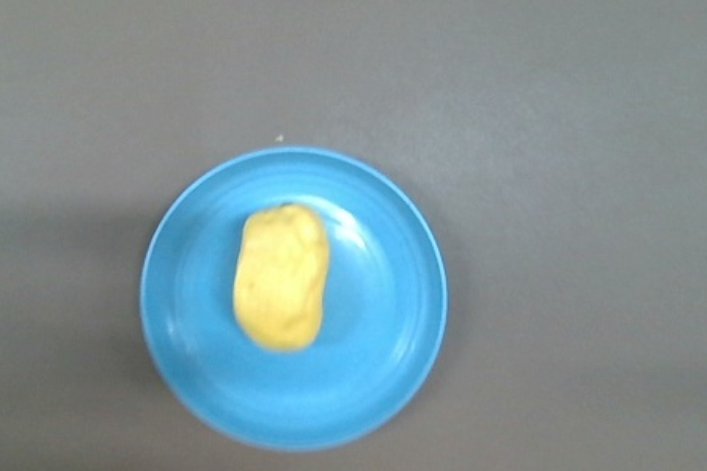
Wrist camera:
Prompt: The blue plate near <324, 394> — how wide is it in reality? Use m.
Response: Approx. 0.200 meters

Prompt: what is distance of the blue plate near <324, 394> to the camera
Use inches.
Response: Approx. 16.4 inches

